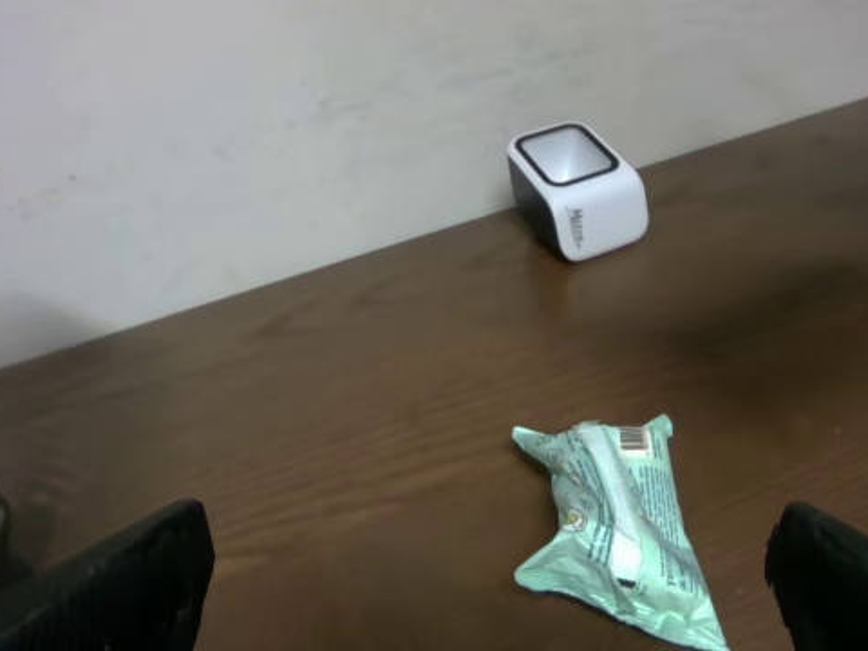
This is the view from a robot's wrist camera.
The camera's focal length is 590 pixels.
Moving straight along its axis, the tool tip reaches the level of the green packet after 10 cm.
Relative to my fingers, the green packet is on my right.
